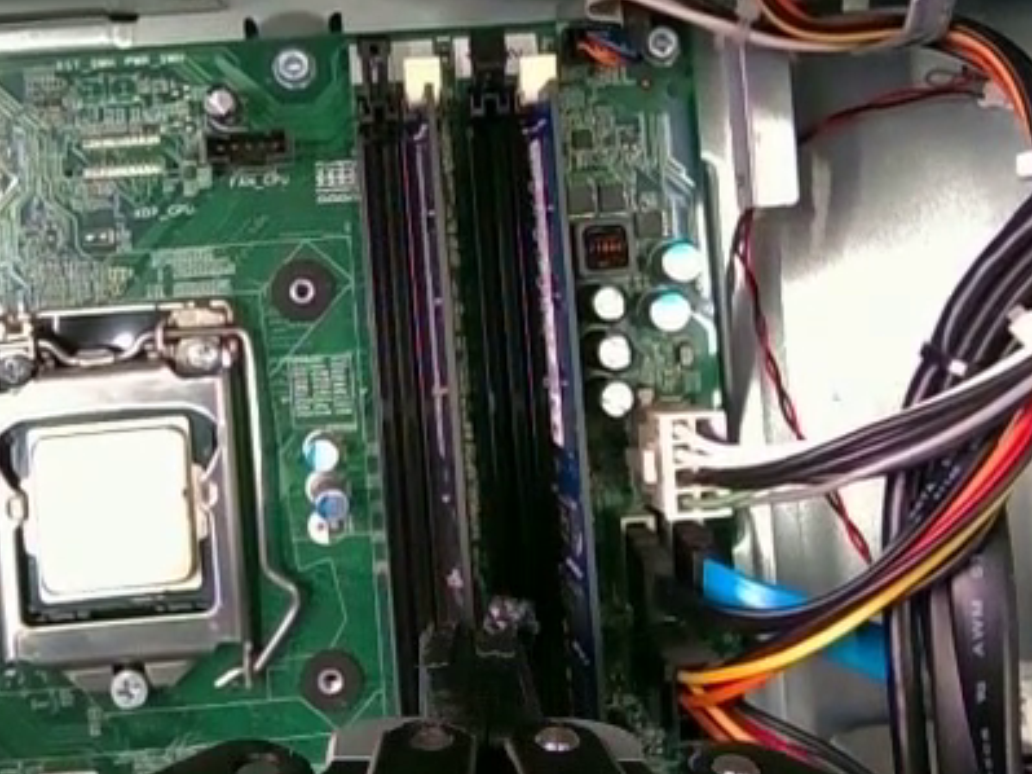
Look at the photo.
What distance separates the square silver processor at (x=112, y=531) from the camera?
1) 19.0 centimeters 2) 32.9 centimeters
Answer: 1
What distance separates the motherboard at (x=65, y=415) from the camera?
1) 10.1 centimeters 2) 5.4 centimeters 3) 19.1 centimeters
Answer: 3
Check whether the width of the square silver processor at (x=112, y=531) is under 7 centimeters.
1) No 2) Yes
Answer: 2
